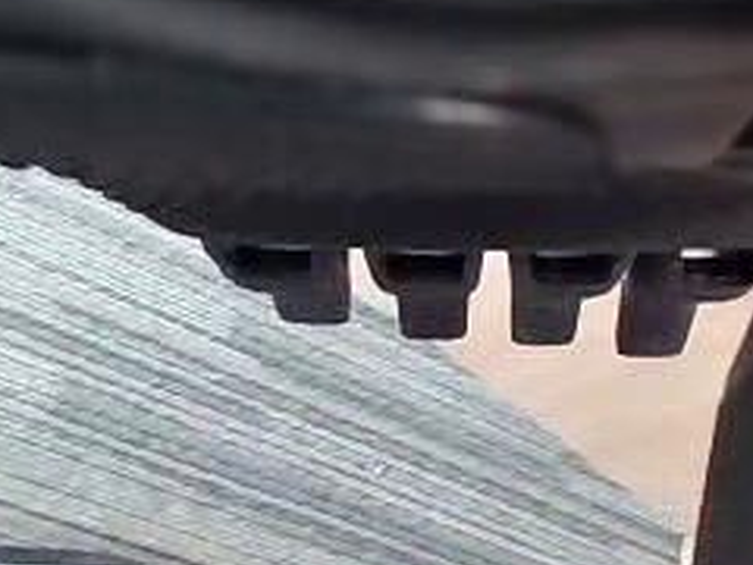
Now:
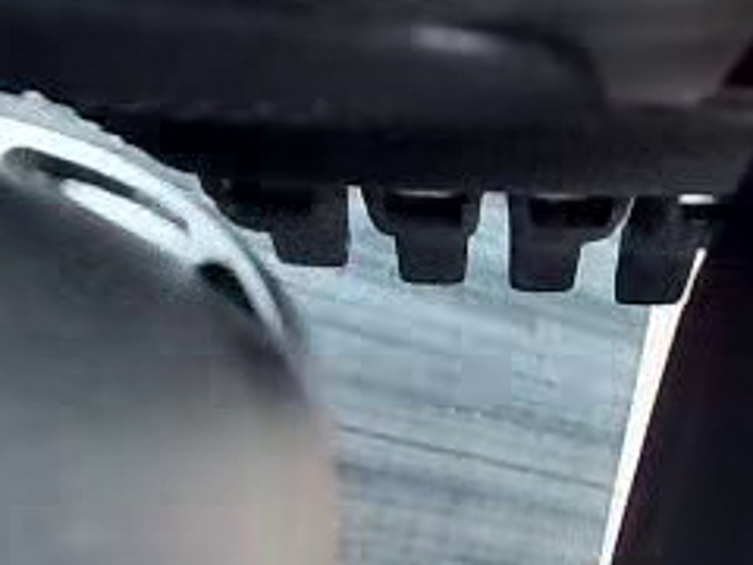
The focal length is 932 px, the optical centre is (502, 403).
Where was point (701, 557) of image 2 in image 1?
on the gripper
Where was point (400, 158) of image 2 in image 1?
on the gripper
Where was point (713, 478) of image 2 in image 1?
on the gripper
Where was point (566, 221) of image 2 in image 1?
on the gripper
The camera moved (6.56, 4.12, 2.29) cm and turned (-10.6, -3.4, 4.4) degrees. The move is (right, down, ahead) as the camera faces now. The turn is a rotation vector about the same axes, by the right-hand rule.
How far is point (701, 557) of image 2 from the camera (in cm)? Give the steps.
Match in image 1: it moves with the camera, so can't triangulate
Depth ≈ 5.5 cm
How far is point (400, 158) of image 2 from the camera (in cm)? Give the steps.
Match in image 1: it moves with the camera, so can't triangulate
Depth ≈ 7.5 cm
